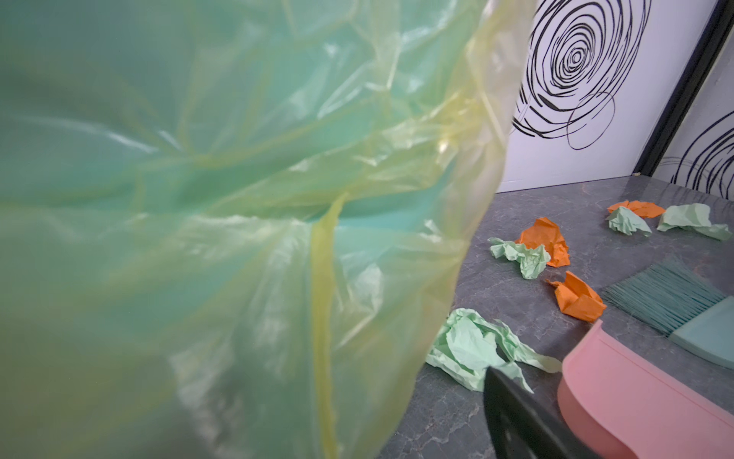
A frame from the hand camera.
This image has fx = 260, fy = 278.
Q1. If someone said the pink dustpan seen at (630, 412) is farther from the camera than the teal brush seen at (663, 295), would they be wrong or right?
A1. Wrong

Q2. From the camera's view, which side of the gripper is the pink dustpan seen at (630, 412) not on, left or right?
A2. Left

